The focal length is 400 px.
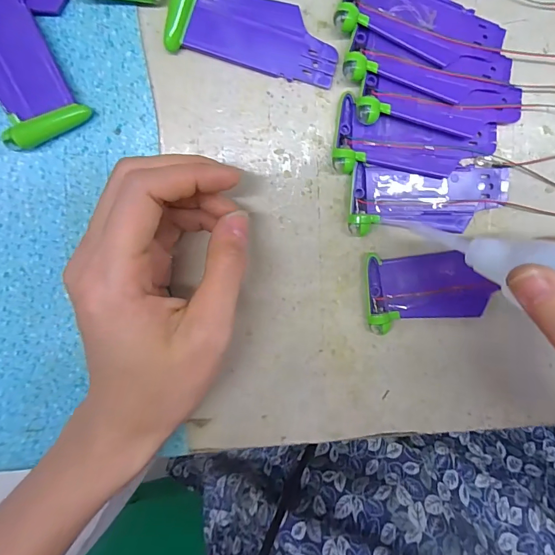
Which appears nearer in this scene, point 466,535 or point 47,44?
point 47,44

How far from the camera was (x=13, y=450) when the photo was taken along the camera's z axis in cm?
26.2

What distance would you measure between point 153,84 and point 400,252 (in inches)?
6.47

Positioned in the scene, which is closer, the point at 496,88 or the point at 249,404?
the point at 496,88

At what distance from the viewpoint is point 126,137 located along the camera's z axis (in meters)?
0.220

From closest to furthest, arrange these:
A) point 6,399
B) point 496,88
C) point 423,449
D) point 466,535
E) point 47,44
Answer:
1. point 496,88
2. point 47,44
3. point 6,399
4. point 466,535
5. point 423,449

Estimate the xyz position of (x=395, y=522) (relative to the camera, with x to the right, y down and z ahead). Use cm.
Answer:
(8.4, 16.0, 29.3)

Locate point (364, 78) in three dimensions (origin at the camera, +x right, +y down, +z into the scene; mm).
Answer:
(46, -106, 190)

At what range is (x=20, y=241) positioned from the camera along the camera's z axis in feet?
0.780

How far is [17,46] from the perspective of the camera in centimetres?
20.8

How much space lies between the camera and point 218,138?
216 millimetres

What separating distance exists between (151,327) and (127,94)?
12.7 centimetres

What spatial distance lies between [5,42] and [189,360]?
7.35 inches

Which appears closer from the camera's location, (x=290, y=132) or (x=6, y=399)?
(x=290, y=132)

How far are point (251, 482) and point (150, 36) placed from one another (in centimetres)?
32.7

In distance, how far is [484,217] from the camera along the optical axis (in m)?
0.211

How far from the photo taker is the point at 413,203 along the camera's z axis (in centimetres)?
21.0

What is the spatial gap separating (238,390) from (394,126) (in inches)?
6.78

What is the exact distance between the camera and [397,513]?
0.295 meters

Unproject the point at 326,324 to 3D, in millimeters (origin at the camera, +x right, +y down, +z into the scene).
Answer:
(30, 24, 234)

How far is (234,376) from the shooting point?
24.3 centimetres

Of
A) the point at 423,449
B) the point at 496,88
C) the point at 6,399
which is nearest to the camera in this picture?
the point at 496,88

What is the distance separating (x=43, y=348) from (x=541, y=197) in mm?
290
